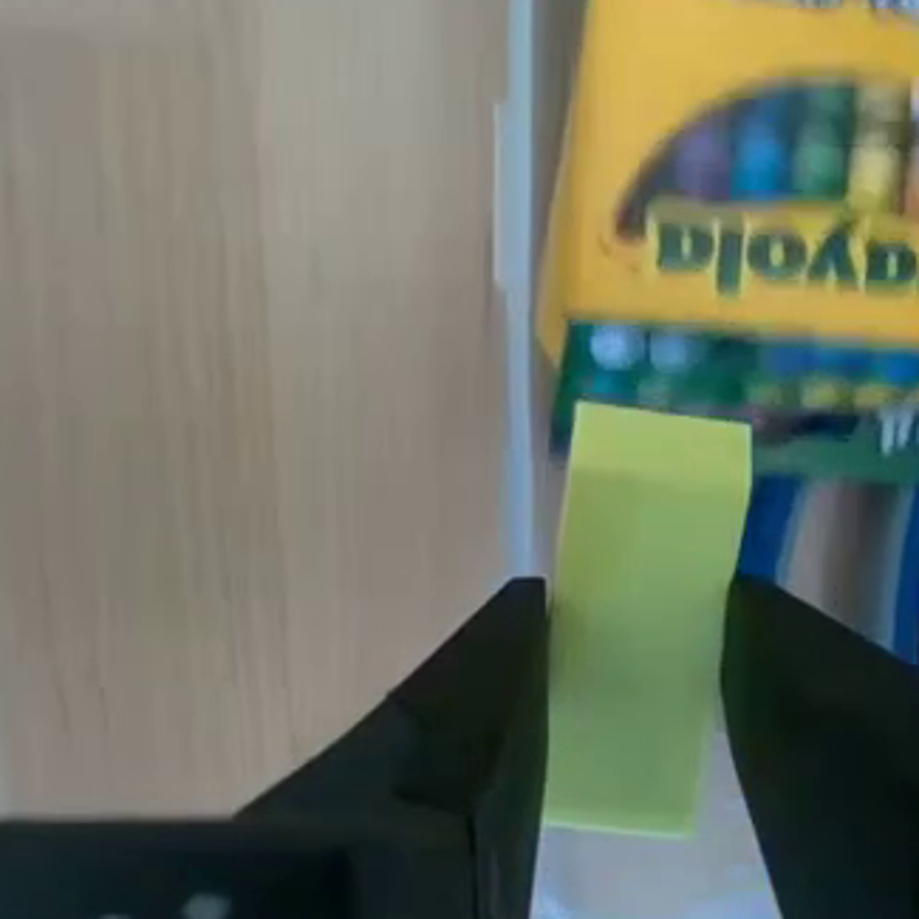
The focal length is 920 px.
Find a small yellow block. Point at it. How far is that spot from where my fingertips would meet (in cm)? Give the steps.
Where the fingertips would meet: at (631, 628), depth ≈ 10.9 cm
Small yellow block: at (640, 643), depth ≈ 10.8 cm
Ahead = object depth - fingertip depth = 10.8 - 10.9 = -0.1 cm
Right of the fingertips ≈ 0.1 cm
Down from the fingertips ≈ 0.2 cm
Total distance = √(ahead² + right² + down²) = √((-0.1)² + 0.1² + 0.2²) = 0.2 cm
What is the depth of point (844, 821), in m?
0.07
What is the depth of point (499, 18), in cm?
15.1
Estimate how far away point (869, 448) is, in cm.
15.7
